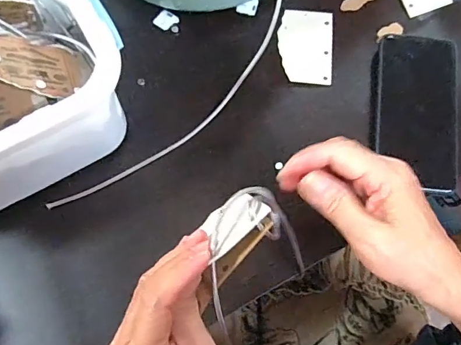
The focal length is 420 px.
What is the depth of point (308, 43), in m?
0.440
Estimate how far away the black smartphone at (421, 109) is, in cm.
41.1
